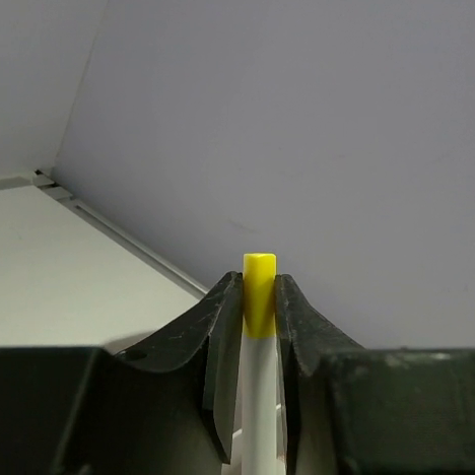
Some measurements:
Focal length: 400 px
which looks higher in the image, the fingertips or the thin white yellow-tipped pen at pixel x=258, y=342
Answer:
the fingertips
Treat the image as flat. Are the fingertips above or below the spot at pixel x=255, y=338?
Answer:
above
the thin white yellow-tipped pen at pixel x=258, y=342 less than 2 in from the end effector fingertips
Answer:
yes
